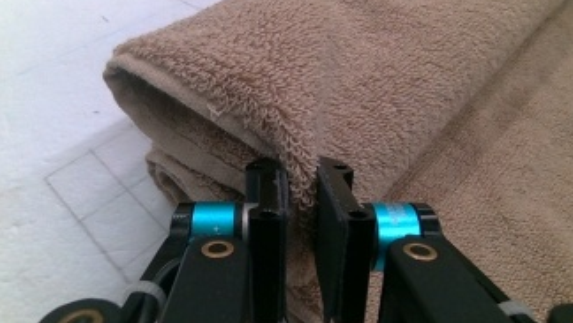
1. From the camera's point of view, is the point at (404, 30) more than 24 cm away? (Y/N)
N.
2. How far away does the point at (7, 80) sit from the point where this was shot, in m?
0.158 m.
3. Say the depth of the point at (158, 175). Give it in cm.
13.9 cm.
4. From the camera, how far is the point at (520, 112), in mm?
205 mm.
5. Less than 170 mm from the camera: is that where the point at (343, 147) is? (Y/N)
Y.
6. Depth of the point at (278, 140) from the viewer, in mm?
95 mm.
